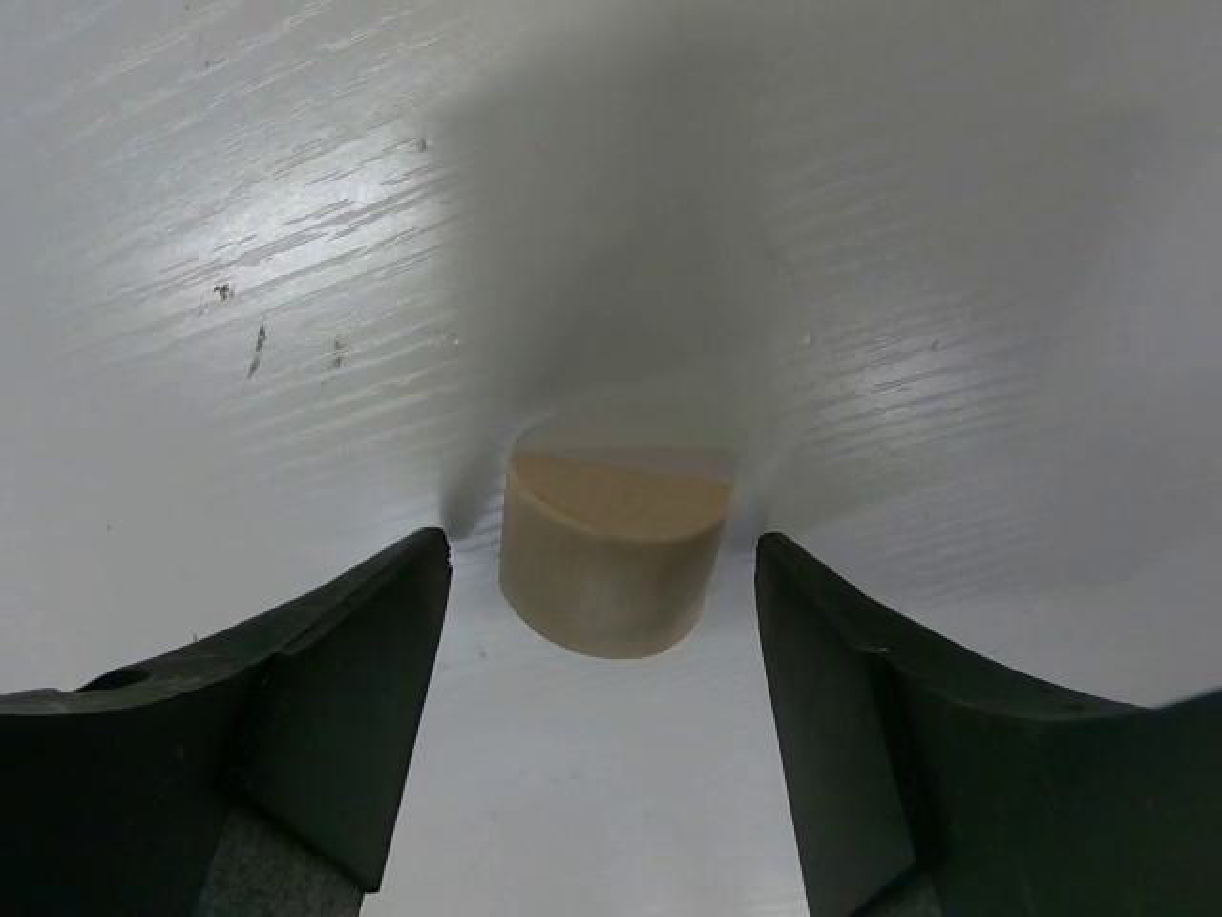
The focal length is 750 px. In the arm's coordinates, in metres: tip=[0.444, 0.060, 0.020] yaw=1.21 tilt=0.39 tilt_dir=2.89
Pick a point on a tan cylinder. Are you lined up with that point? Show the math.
Tan cylinder: at (608, 549)
Where the gripper would land: (598, 549)
Offset right in the image ≈ 0.003 m
Offset up in the image ≈ 0.010 m
Image right, in the arm's axes = (cos(yaw), sin(yaw)) = (cos(1.21), sin(1.21)) = (0.353, 0.936)
Image up, in the arm's axes = (-sin(yaw), cos(yaw)) = (-0.936, 0.353)
Move = offset right * image right + offset up * image up = 0.003 * (0.353, 0.936) + 0.010 * (-0.936, 0.353) = (-0.008, 0.006) m
New position = tip + move = (0.444, 0.060) + (-0.008, 0.006) = (0.436, 0.066) m
Distance to move = sqrt((-0.008)^2 + 0.006^2) = 0.010 m
Lined up (within 0.02 m)? 0.010 < 0.02, so yes
